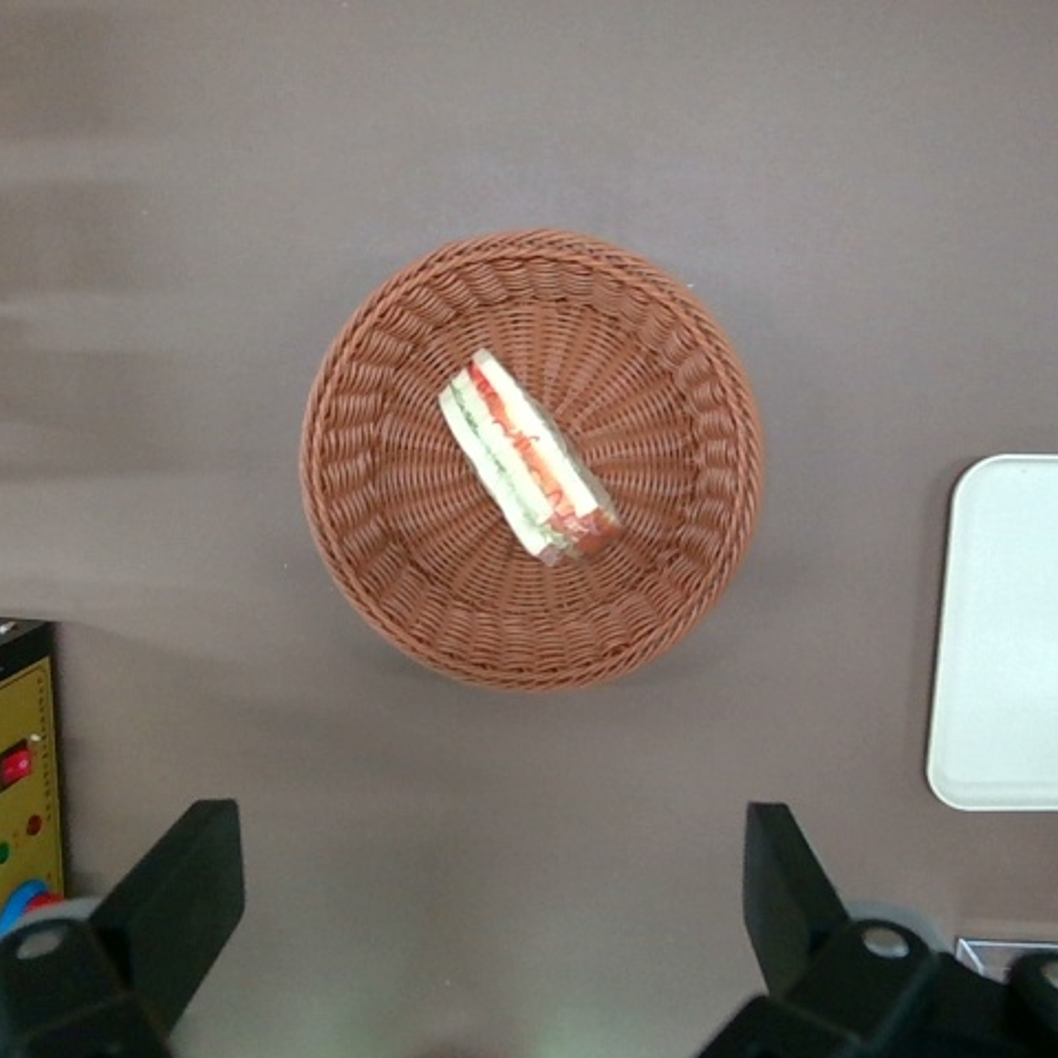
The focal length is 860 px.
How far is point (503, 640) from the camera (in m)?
0.592
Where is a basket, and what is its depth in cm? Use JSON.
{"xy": [609, 342], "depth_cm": 57.0}
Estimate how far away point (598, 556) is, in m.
0.598
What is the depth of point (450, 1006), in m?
0.684
